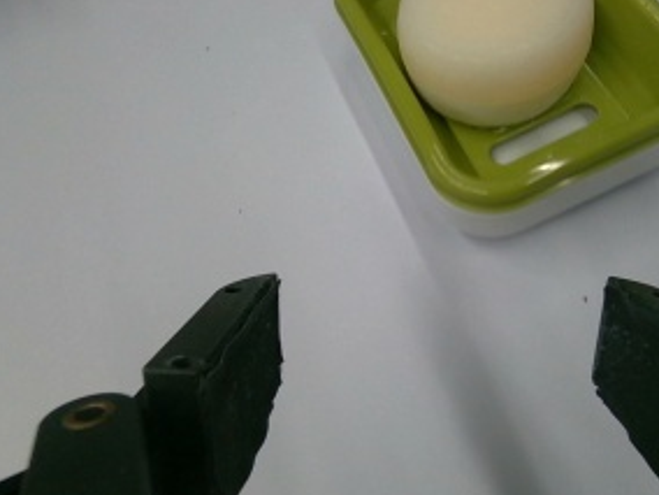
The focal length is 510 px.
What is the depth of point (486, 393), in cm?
16.4
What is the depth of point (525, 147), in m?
0.187
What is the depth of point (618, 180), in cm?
16.7
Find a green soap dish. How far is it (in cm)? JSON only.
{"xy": [511, 175], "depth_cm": 14.9}
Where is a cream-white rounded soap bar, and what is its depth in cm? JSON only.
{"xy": [493, 42], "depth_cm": 15.5}
